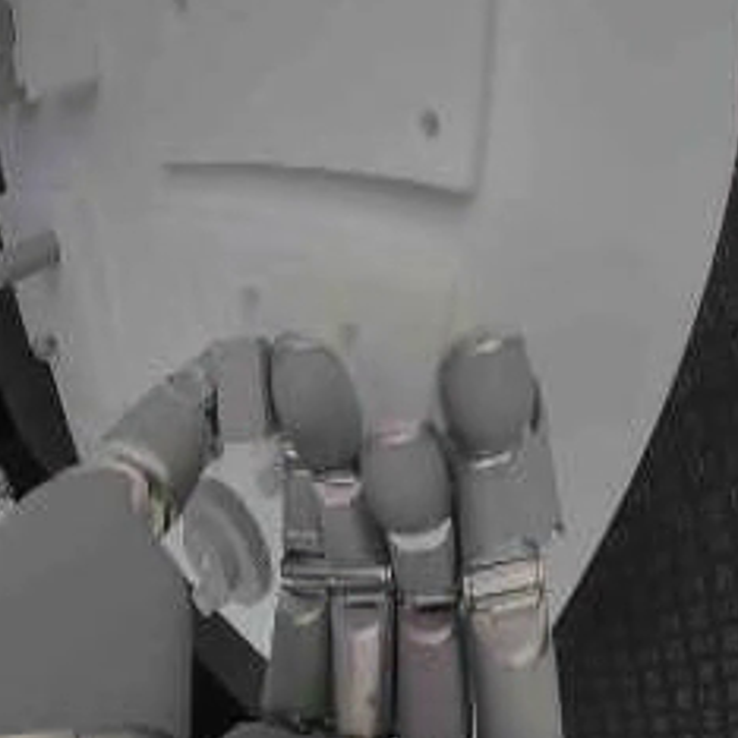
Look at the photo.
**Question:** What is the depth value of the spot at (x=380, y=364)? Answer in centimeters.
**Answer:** Relative to the camera, the spot at (x=380, y=364) sits at a depth of 11.9 centimeters.

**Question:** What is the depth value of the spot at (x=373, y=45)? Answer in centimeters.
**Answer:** Relative to the camera, the spot at (x=373, y=45) sits at a depth of 9.2 centimeters.

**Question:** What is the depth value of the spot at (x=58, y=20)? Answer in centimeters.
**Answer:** Relative to the camera, the spot at (x=58, y=20) sits at a depth of 13.0 centimeters.

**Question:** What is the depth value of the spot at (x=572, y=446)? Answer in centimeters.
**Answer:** Relative to the camera, the spot at (x=572, y=446) sits at a depth of 10.4 centimeters.

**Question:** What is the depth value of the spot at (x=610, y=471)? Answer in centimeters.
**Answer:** Relative to the camera, the spot at (x=610, y=471) sits at a depth of 10.1 centimeters.

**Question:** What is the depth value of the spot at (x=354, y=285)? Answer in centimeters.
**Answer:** Relative to the camera, the spot at (x=354, y=285) sits at a depth of 11.5 centimeters.

